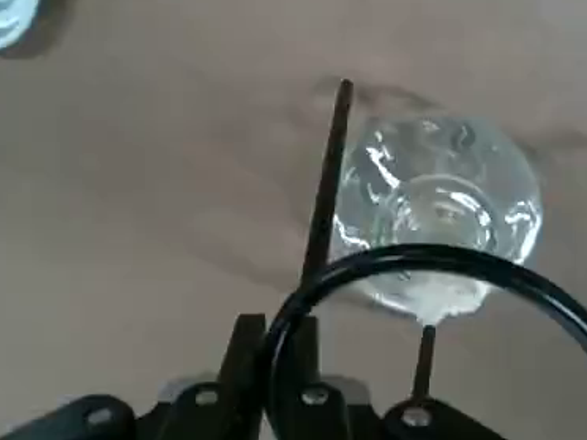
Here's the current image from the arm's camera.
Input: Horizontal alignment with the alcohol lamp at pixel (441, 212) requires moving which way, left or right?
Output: right
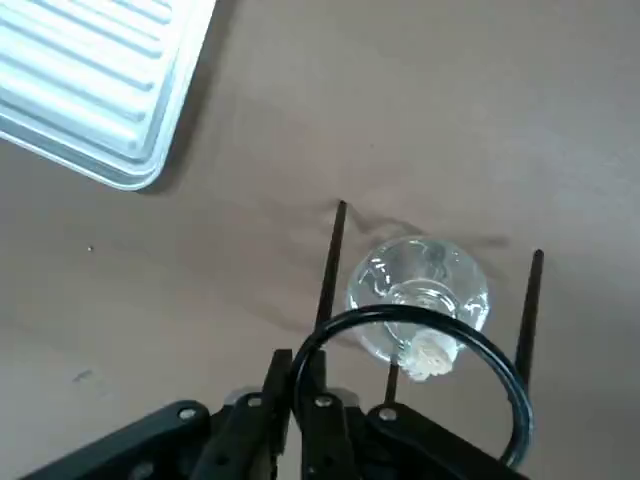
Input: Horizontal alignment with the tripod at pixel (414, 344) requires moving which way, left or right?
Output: right
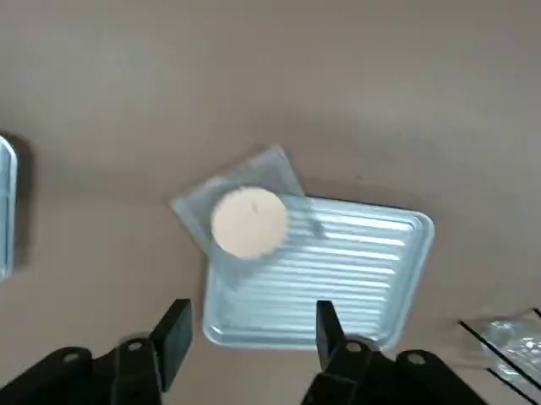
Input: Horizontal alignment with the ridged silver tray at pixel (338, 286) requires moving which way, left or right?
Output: right
